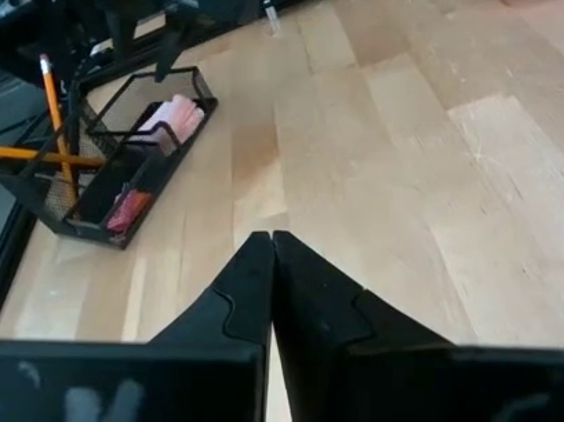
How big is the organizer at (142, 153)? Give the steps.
True size ≈ 22.2 cm
Edge pixels: (41, 221), (212, 97)
Size in the image = √((212 - 41)² + (221 - 97)²) = 211 px
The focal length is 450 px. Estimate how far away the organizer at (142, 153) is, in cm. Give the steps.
Depth = focal length × true size / size in the image = 450 × 22.2 / 211 = 47.3 cm
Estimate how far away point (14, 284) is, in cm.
44.4
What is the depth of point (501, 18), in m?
0.405
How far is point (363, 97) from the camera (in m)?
0.411
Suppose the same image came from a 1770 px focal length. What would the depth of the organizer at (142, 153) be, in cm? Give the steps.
Depth = focal length × true size / size in the image = 1770 × 22.2 / 211 = 186.2 cm
